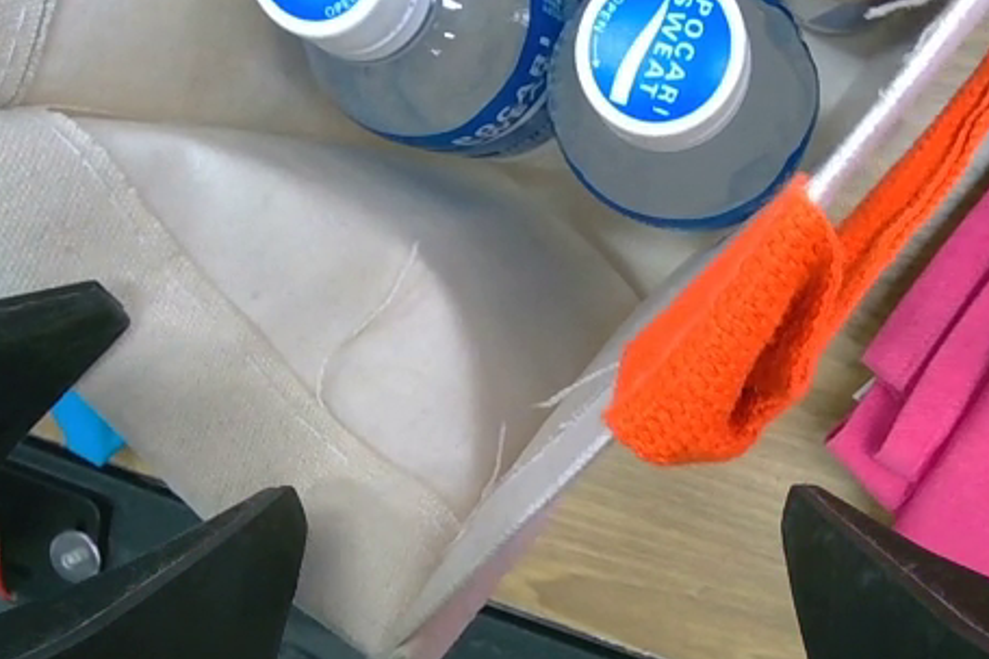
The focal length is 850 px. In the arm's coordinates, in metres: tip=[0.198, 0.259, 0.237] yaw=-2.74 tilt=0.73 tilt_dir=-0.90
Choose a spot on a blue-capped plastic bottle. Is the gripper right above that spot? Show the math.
Blue-capped plastic bottle: pixel (684, 72)
Where the gripper would land: (537, 509)
Gap right in the picture: about 0.024 m
Gap up in the picture: about 0.075 m
Picture right, in the arm's axes = (cos(yaw), sin(yaw)) = (cos(-2.74), sin(-2.74)) = (-0.920, -0.391)
Picture up, in the arm's axes = (-sin(yaw), cos(yaw)) = (0.391, -0.920)
Move = gap right * picture right + gap up * picture up = 0.024 * (-0.920, -0.391) + 0.075 * (0.391, -0.920) = (0.007, -0.078) m
Target = tip + move = (0.198, 0.259) + (0.007, -0.078) = (0.205, 0.181) m
Distance to move = sqrt(0.007^2 + (-0.078)^2) = 0.078 m
Lined up (within 0.02 m)? 0.078 >= 0.02, so no
